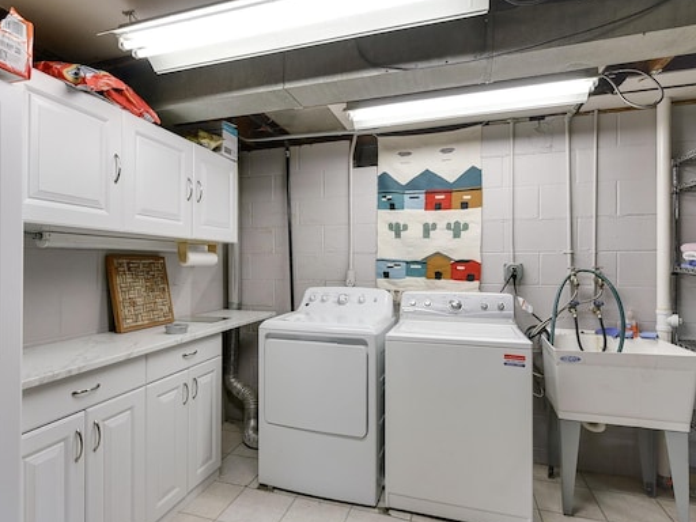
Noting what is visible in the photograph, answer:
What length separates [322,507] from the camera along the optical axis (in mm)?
2163

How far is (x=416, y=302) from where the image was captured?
2.67 meters

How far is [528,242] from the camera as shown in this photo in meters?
2.69

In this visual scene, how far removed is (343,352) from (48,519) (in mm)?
1381

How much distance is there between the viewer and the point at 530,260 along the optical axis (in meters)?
2.68

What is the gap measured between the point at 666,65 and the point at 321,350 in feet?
7.33

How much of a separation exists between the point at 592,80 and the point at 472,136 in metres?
0.84

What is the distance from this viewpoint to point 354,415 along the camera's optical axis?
215cm

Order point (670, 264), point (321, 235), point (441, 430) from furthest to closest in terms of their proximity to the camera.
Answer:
point (321, 235) → point (670, 264) → point (441, 430)

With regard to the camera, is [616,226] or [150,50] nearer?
[150,50]

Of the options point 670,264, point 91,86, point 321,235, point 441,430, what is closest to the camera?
point 91,86

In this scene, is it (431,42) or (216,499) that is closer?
(431,42)

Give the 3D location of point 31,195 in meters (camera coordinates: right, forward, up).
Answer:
(-1.18, 1.43, 0.25)

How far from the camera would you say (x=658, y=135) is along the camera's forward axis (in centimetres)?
244

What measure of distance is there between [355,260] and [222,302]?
1.18m

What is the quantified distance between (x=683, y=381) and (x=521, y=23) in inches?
71.2

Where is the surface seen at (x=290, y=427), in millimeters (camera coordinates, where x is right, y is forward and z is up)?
(-334, 2269, -954)

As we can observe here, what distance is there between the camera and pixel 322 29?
157 cm

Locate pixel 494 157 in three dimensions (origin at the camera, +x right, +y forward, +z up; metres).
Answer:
(0.97, 2.73, 0.69)

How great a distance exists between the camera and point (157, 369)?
6.21 ft

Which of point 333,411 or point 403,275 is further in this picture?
point 403,275

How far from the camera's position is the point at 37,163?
4.77 ft

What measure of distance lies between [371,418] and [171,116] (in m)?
2.02
